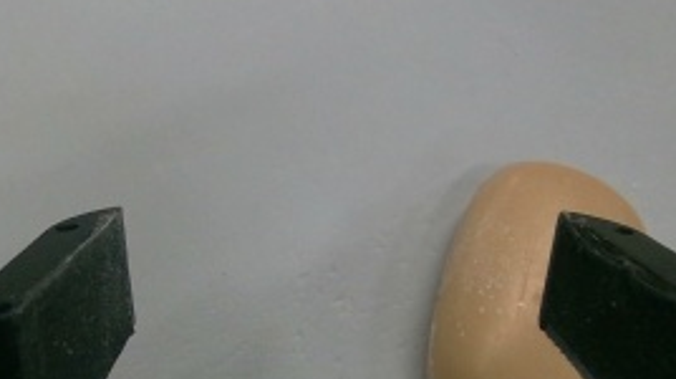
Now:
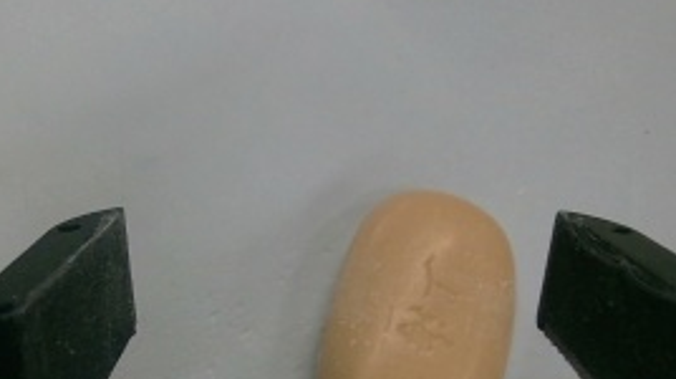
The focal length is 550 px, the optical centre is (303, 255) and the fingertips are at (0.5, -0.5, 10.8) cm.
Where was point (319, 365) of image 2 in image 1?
[432, 338]
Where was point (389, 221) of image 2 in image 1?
[514, 185]
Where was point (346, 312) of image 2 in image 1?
[472, 277]
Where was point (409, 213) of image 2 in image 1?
[537, 179]
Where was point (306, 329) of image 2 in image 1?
[407, 304]
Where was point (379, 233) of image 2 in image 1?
[503, 198]
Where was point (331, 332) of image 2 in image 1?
[452, 299]
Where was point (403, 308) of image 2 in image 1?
[537, 276]
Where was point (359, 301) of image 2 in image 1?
[487, 266]
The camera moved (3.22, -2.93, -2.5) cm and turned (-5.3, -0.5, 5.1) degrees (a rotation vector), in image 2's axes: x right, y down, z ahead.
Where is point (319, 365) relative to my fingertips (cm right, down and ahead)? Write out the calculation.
Same point in image 1: (432, 338)
Lens distortion: small
Corrected for the turn = (432, 338) rotated by (5.3, 0.5, -5.1) degrees = (441, 275)
Disparity in x = 441 − 319 = 122 px
Pixels from centre = 441 − 303 = 138 px
Depth = (focal length × move right − pixels from centre × move ahead) / disparity = (550 × 3.22 − 138 × (-2.5)) / 122 = (1771 − (-345)) / 122 = 2116 / 122 = 17.3 cm
Right of the camera = (x − centre x) × depth / focal length = (319 − 303) × 17.3 / 550 = 0.5 cm
Down from the camera = (y − centre y) × depth / focal length = (365 − 255) × 17.3 / 550 = 3.5 cm
From the fingertips = (right, down, depth) − fingertips = (0.5, 3.5, 17.3) − (0.5, -0.5, 10.8) = (0.0, 4.0, 6.5) cm
Would the fingertips close on that exact spot? no
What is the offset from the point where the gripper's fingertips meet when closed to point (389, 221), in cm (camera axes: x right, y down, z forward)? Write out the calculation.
Same point in image 1: (514, 185)
Lens distortion: small
Corrected for the turn = (514, 185) rotated by (5.3, 0.5, -5.1) degrees = (514, 113)
Disparity in x = 514 − 389 = 125 px
Pixels from centre = 514 − 303 = 211 px
Depth = (focal length × move right − pixels from centre × move ahead) / disparity = (550 × 3.22 − 211 × (-2.5)) / 125 = (1771 − (-527.5)) / 125 = 2298.5 / 125 = 18.4 cm
Right of the camera = (x − centre x) × depth / focal length = (389 − 303) × 18.4 / 550 = 2.9 cm
Down from the camera = (y − centre y) × depth / focal length = (221 − 255) × 18.4 / 550 = -1.1 cm
From the fingertips = (right, down, depth) − fingertips = (2.9, -1.1, 18.4) − (0.5, -0.5, 10.8) = (2.4, -0.6, 7.6) cm
Would the fingertips close on that exact spot? no
